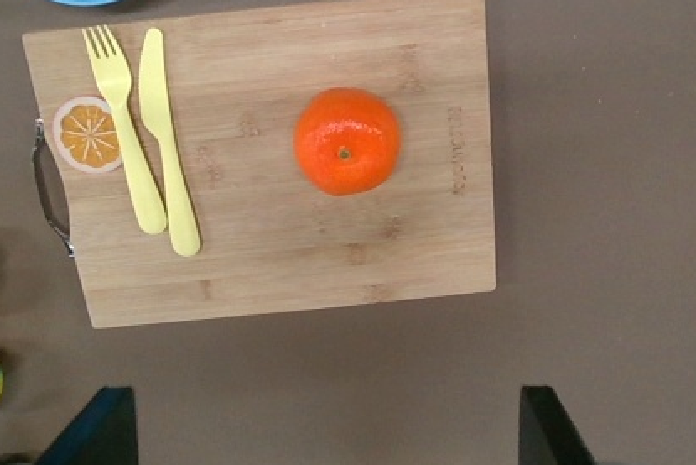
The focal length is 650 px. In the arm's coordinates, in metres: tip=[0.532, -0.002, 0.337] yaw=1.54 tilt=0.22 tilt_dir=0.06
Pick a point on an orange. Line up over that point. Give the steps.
Orange: at (349, 130)
Spot straight below the gripper: (346, 121)
Offset right in the picture ≈ 0.002 m
Offset up in the picture ≈ -0.006 m
Picture right, in the arm's axes = (cos(yaw), sin(yaw)) = (cos(1.54), sin(1.54)) = (0.031, 1.000)
Picture up, in the arm's axes = (-sin(yaw), cos(yaw)) = (-1.000, 0.031)
Move = offset right × picture right + offset up × picture up = 0.002 × (0.031, 1.000) + (-0.006) × (-1.000, 0.031) = (0.006, 0.002) m
Target = tip + move = (0.532, -0.002) + (0.006, 0.002) = (0.538, 0.000) m
Distance to move = √(0.006² + 0.002²) = 0.006 m
Lined up already (within 0.02 m)? 0.006 < 0.02, so yes
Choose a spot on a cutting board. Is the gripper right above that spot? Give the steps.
Cutting board: at (285, 247)
Spot straight below the gripper: (346, 121)
Offset right in the picture ≈ -0.050 m
Offset up in the picture ≈ -0.115 m
Picture right, in the arm's axes = (cos(yaw), sin(yaw)) = (cos(1.54), sin(1.54)) = (0.031, 1.000)
Picture up, in the arm's axes = (-sin(yaw), cos(yaw)) = (-1.000, 0.031)
Move = offset right × picture right + offset up × picture up = -0.050 × (0.031, 1.000) + (-0.115) × (-1.000, 0.031) = (0.113, -0.054) m
Target = tip + move = (0.532, -0.002) + (0.113, -0.054) = (0.645, -0.056) m
Distance to move = √(0.113² + (-0.054)²) = 0.125 m
Lined up (within 0.02 m)? 0.125 ≥ 0.02, so no
